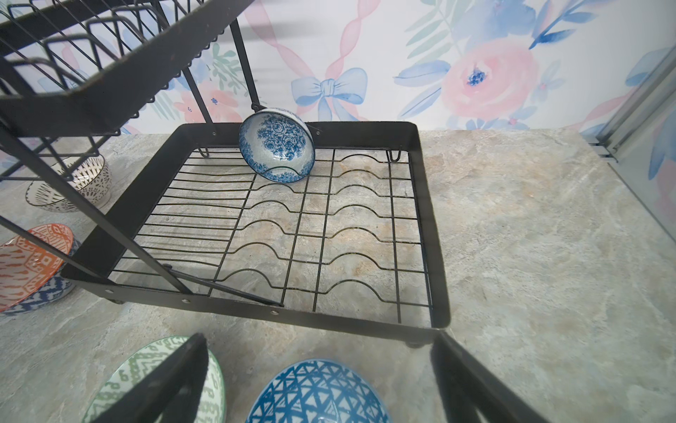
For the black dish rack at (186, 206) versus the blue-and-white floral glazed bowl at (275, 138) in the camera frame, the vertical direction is down.
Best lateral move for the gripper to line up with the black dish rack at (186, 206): left.
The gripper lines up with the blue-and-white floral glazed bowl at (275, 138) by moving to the left.
